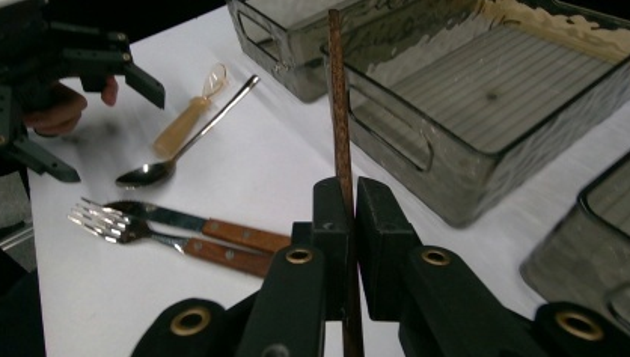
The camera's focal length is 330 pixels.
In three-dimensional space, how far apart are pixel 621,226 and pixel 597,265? 9 cm
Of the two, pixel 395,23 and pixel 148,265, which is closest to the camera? Pixel 148,265
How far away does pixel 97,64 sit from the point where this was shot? 27 cm
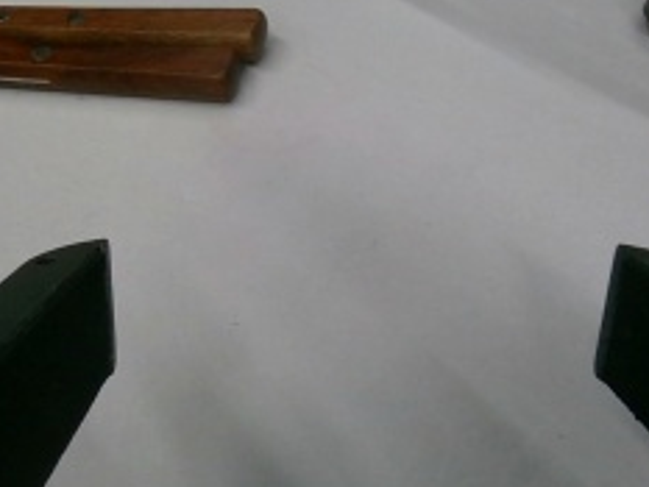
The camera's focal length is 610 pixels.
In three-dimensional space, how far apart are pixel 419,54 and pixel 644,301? 12 cm
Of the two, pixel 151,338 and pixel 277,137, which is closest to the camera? Pixel 151,338
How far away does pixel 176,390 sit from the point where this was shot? 13 cm
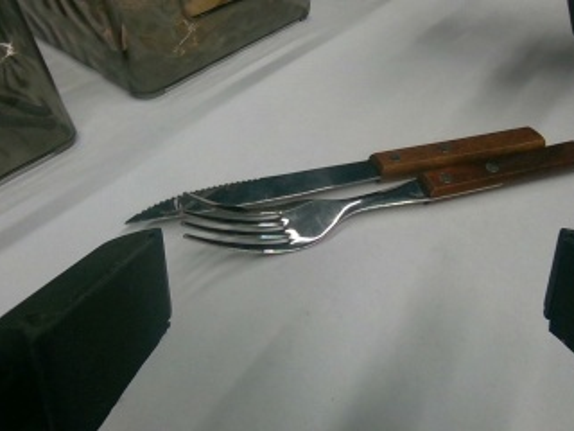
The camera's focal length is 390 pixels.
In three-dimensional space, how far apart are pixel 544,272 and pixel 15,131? 22 cm
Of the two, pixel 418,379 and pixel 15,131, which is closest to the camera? Pixel 418,379
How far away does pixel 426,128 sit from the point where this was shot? 21 cm
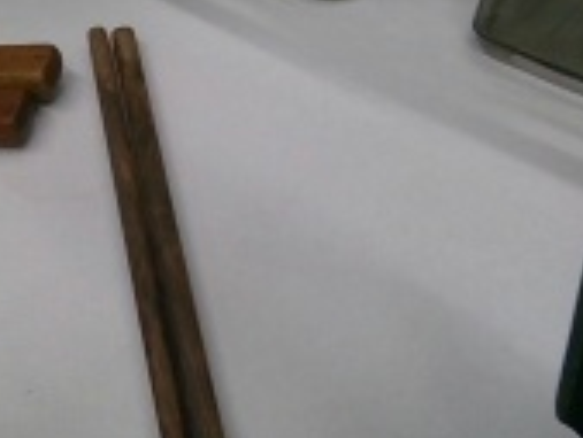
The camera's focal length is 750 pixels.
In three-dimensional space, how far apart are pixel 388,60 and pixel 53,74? 9 cm
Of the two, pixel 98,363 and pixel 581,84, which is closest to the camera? Pixel 98,363
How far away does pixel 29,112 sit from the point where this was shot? 19 cm
